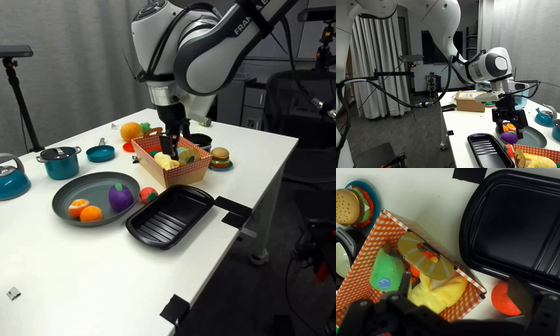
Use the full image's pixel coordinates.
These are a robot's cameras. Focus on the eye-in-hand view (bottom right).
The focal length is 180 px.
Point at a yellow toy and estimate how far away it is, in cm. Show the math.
Location: (438, 294)
Edges: (419, 283), (459, 299)
Apparent span = √((459 − 419)² + (299 − 283)²) = 43 px
Real span ≈ 6.6 cm
Distance from the camera = focal length × real span / apparent span = 180 × 6.6 / 43 = 27.6 cm
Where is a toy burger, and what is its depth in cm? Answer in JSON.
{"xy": [344, 206], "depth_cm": 31.3}
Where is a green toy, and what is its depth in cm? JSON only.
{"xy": [386, 272], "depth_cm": 29.4}
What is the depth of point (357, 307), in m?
0.104
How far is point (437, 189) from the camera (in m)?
0.314
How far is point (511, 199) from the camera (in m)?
0.273
